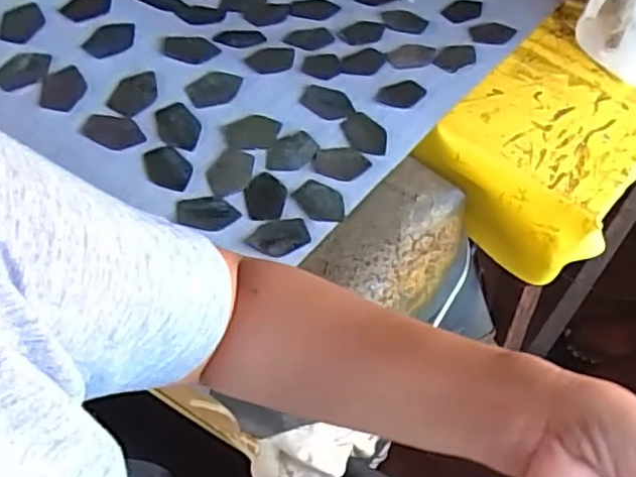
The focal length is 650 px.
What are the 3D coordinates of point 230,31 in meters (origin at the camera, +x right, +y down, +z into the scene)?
(-0.090, -0.223, 0.753)

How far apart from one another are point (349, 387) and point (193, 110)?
1.403 feet

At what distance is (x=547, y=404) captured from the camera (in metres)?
0.270

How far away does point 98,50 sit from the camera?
2.362 feet

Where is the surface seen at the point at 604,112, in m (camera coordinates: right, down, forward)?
(0.316, -0.139, 0.689)

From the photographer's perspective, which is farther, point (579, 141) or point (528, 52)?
point (528, 52)

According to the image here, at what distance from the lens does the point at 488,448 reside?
28.0cm

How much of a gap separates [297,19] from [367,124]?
0.195 metres

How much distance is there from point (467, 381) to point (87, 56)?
57.5 centimetres

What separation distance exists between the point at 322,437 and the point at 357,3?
20.30 inches

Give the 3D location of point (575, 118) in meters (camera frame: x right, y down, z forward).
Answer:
(0.278, -0.129, 0.678)

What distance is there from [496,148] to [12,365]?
1.749ft

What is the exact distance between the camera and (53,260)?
0.829 feet

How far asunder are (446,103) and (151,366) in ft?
1.547

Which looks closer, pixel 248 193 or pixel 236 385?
pixel 236 385

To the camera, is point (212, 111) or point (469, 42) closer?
point (212, 111)

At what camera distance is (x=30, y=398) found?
0.751 feet

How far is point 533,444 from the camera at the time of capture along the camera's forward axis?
265mm

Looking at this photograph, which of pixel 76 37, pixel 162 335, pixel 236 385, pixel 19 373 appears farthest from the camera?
pixel 76 37

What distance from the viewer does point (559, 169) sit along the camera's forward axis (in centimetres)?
63.5

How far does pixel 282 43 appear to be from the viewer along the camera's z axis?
749mm

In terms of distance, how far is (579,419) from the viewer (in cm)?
25.8

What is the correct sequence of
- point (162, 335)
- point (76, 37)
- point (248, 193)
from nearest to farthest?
point (162, 335)
point (248, 193)
point (76, 37)
